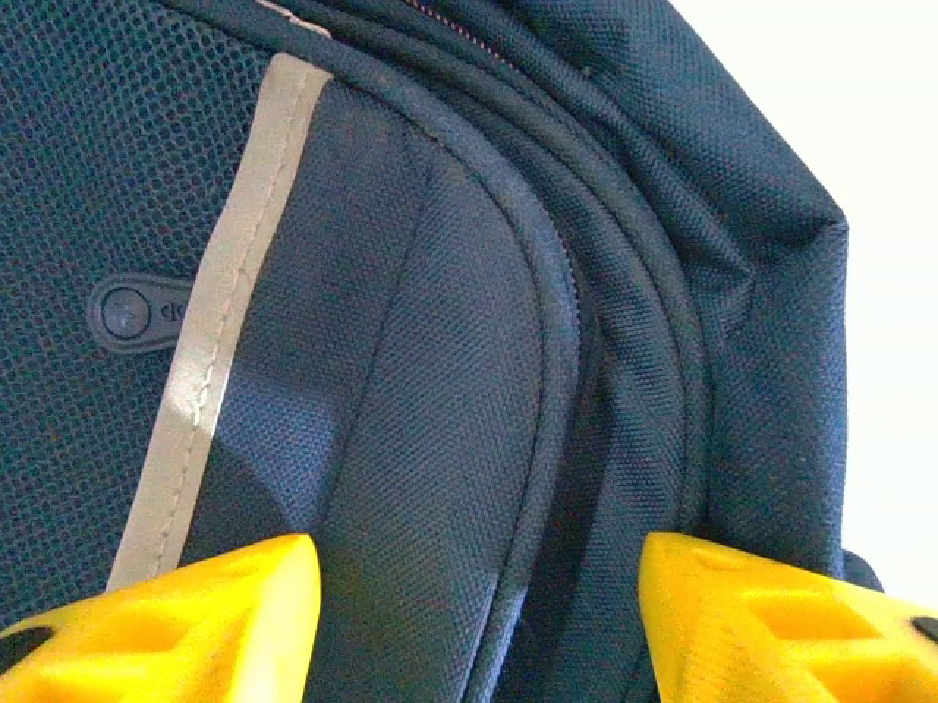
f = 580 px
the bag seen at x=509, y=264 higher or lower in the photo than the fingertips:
higher
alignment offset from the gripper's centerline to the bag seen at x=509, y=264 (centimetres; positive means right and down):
0.5, -4.5
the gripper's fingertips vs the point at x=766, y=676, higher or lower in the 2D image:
higher
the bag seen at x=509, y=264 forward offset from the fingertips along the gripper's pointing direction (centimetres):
1.9
